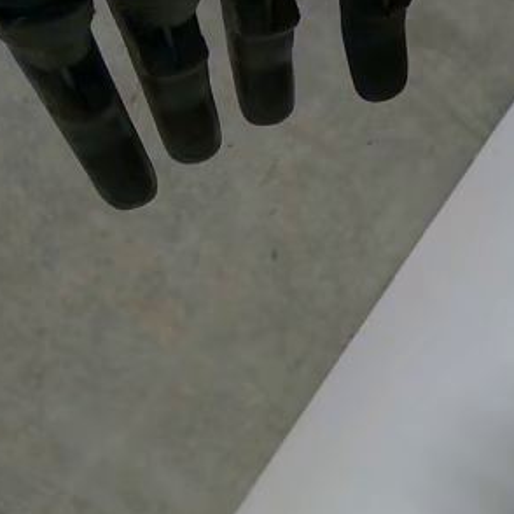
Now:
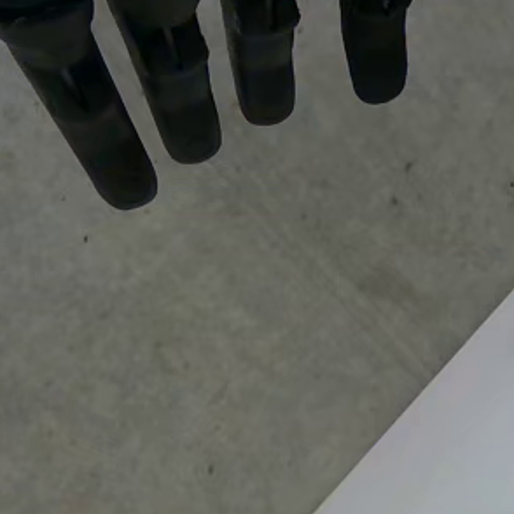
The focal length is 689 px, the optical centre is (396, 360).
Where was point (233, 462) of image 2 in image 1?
[296, 244]
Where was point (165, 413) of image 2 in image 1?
[217, 200]
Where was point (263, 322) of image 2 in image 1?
[302, 88]
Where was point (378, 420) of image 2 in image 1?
[439, 184]
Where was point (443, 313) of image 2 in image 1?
[494, 57]
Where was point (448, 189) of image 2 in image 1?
out of view
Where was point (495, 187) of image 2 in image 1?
out of view
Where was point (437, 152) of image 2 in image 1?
out of view
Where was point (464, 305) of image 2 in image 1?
out of view
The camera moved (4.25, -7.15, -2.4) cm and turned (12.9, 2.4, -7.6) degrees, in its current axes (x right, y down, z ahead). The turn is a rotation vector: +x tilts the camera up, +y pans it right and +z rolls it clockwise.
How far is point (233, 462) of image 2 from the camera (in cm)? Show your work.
Same point in image 1: (296, 244)
Lens distortion: small
Without the rotation = (296, 244) rotated by (-12.9, -2.4, 7.6) degrees = (274, 386)
Shift in y = 386 − 462 = -76 px
Pixels from centre = 386 − 360 = 26 px
Depth = (focal length × move down − pixels from centre × move ahead) / shift = (689 × (-7.15) − 26 × (-2.4)) / (-76) = (-4926.35 − (-62.4)) / (-76) = -4863.95 / (-76) = 64.0 cm
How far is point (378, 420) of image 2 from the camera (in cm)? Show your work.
Same point in image 1: (439, 184)
Lens distortion: small
Without the rotation = (439, 184) rotated by (-12.9, -2.4, 7.6) degrees = (421, 348)
Shift in y = 348 − 420 = -72 px
Pixels from centre = 348 − 360 = -12 px
Depth = (focal length × move down − pixels from centre × move ahead) / shift = (689 × (-7.15) − (-12) × (-2.4)) / (-72) = (-4926.35 − 28.8) / (-72) = -4955.15 / (-72) = 68.8 cm
